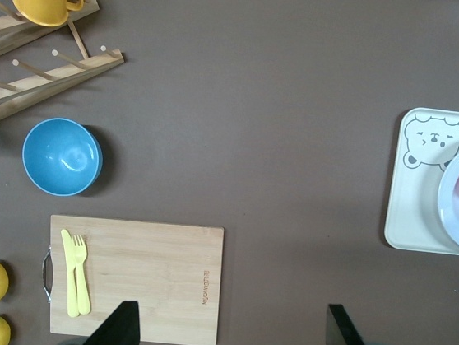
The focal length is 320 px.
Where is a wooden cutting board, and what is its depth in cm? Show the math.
Position in the image: (164, 267)
Edge pixels: (52, 273), (219, 287)
Apparent size = √((219 - 52)² + (287 - 273)²) = 168 px
Physical size ≈ 32.4 cm
Distance = focal length · physical size / apparent size = 320 · 32.4 / 168 = 61.7 cm
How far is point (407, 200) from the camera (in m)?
0.603
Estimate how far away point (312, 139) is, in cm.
59.6
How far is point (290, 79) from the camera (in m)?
0.584
